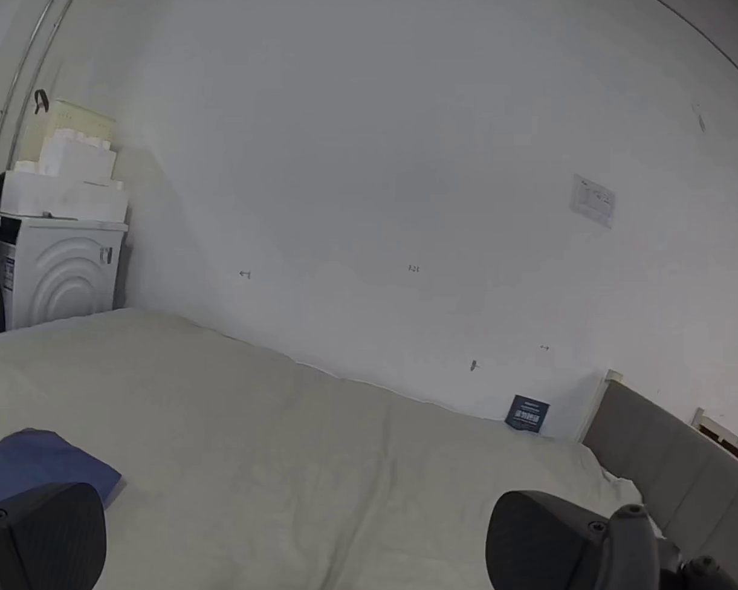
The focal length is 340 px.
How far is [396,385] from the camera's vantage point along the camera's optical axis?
1318mm

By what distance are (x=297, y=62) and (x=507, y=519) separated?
1.62m

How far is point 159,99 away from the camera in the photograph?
129.8cm

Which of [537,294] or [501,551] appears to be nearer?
[501,551]

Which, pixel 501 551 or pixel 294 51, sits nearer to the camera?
pixel 501 551

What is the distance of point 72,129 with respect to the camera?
0.93 m

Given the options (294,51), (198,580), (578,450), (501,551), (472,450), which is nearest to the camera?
(501,551)

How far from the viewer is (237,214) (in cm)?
131.7

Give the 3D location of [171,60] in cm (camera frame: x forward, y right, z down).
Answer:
(127.9, -90.9, -122.9)

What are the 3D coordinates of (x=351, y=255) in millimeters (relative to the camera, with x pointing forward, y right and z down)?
(1302, -64, -151)

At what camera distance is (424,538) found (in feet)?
1.64

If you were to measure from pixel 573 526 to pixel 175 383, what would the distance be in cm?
88.4

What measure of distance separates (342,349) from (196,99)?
1.31 metres

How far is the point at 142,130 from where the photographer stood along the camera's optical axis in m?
1.31

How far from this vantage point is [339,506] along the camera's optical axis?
0.53m

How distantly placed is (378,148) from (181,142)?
0.88m

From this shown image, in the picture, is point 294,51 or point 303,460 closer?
point 303,460

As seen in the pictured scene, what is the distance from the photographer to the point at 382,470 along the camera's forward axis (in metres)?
0.69

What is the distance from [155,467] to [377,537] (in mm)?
396

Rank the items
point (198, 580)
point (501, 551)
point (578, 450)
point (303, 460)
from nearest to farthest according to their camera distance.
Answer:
1. point (501, 551)
2. point (198, 580)
3. point (303, 460)
4. point (578, 450)

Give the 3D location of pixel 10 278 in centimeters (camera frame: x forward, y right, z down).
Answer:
(67.7, -112.8, -9.3)

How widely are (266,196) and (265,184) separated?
52 mm

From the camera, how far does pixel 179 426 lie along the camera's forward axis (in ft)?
1.91
